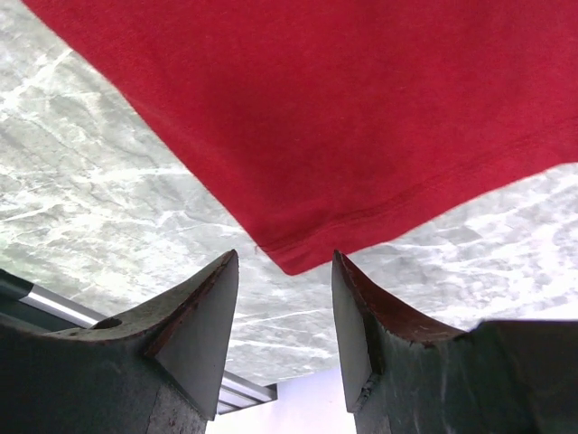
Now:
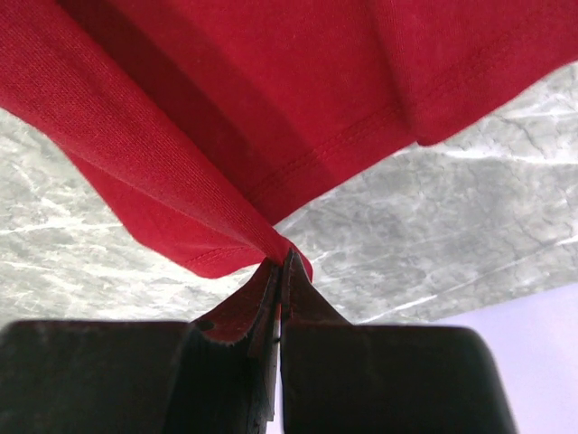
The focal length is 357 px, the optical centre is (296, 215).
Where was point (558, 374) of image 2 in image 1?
out of view
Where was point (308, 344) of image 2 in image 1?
on the gripper
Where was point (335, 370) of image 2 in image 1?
on the gripper
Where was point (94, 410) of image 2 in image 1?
on the gripper
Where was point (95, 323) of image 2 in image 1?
on the gripper
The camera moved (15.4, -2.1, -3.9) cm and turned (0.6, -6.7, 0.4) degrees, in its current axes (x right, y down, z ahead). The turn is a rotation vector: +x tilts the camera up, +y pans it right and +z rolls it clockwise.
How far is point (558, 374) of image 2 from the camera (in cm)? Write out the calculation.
In image 1: out of view, so can't triangulate
Depth by eye ≈ 23.9 cm
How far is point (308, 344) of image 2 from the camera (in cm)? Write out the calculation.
In image 1: it moves with the camera, so can't triangulate
Depth by eye ≈ 3.3 cm
